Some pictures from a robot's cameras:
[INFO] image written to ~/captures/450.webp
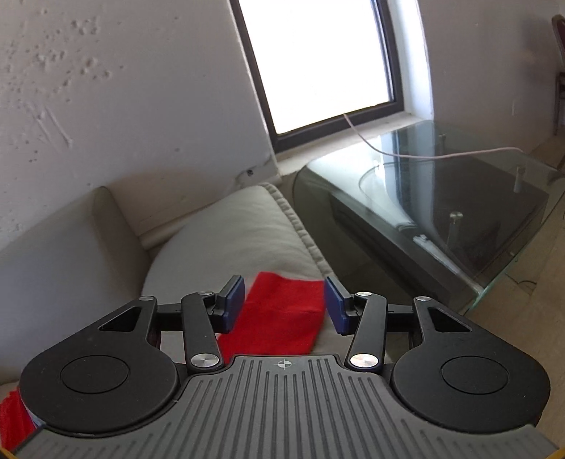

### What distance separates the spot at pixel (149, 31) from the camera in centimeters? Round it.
Around 35 cm.

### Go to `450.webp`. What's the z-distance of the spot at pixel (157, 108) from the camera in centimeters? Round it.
Around 43 cm.

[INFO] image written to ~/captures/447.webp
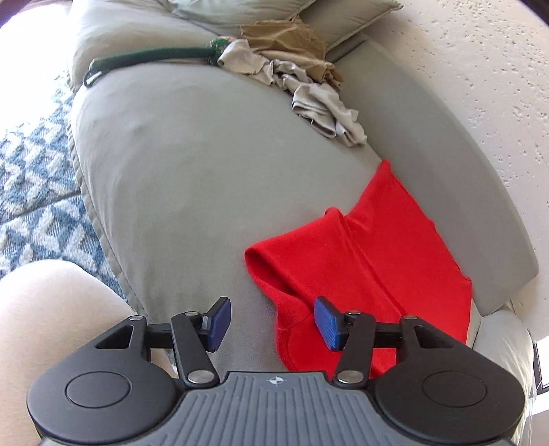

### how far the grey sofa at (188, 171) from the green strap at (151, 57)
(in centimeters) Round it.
Around 28 cm.

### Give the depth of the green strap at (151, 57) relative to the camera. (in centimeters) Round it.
Around 28 cm.

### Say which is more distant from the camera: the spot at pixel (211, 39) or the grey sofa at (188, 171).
The spot at pixel (211, 39).

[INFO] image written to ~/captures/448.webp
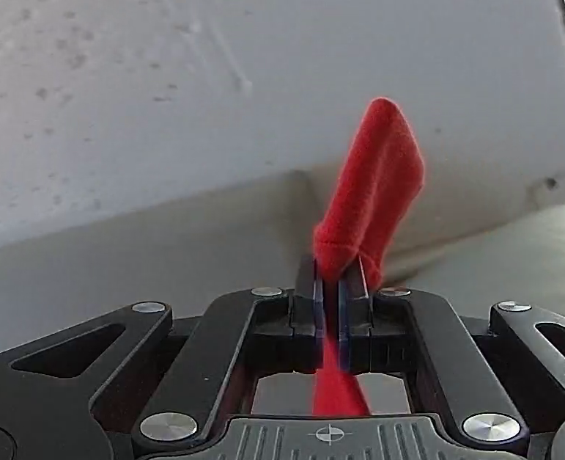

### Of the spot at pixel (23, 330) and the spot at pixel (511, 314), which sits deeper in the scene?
The spot at pixel (23, 330).

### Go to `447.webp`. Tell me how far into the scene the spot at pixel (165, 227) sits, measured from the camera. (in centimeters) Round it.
Around 18 cm.

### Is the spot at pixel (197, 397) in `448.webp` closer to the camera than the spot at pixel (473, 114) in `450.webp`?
Yes.

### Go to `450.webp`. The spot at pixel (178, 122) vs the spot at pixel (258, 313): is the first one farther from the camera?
Yes.

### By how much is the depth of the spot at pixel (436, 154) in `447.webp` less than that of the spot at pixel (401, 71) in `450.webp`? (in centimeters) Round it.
9 cm.

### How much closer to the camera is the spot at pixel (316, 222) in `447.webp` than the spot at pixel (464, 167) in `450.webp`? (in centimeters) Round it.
24 cm.

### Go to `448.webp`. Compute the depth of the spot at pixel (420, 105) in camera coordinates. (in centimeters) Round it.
Around 58 cm.

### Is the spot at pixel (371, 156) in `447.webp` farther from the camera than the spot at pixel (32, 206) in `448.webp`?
No.

